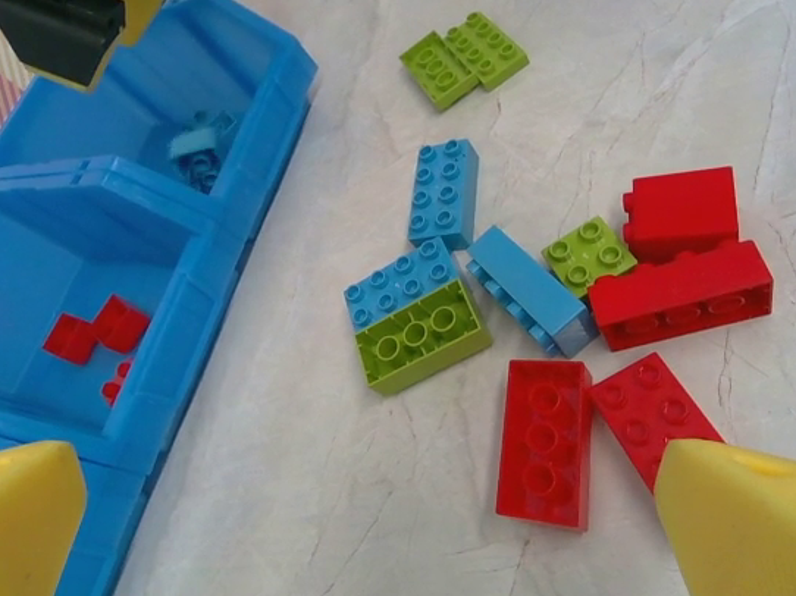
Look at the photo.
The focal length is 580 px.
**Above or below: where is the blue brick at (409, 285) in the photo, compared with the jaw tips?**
above

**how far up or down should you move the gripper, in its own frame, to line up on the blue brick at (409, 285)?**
75 millimeters down

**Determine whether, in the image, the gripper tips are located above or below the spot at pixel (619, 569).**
above

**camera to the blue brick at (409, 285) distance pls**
303 millimeters

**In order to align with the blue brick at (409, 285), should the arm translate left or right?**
right

